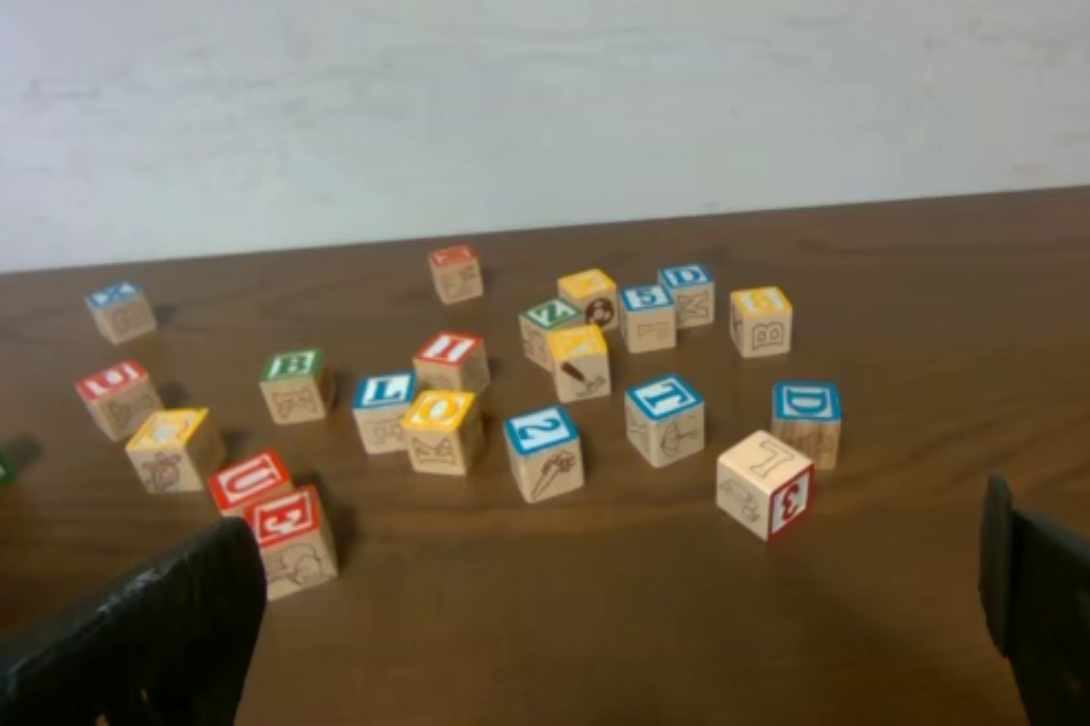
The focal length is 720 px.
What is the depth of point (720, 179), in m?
0.611
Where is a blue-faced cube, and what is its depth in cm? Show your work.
Location: (665, 402)
Edge pixels: (662, 378), (667, 464)
Size in the image = √((667 − 662)² + (464 − 378)²) = 86 px
True size ≈ 4.2 cm
Depth = focal length × true size ÷ size in the image = 720 × 4.2 ÷ 86 = 35.2 cm
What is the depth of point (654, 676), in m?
0.259
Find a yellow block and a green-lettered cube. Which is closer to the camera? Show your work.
Yellow block: pixel (440, 407), depth ≈ 35.4 cm
Green-lettered cube: pixel (298, 385), depth ≈ 39.2 cm
Compare the depths: 35.4 < 39.2
Answer: yellow block
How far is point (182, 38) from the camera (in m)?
0.528
